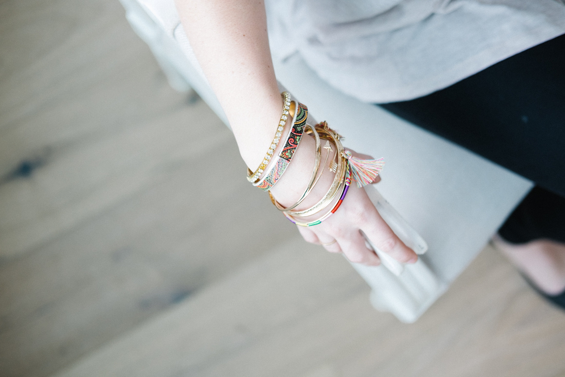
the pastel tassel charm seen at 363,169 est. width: 21 mm
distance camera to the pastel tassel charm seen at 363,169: 338 mm
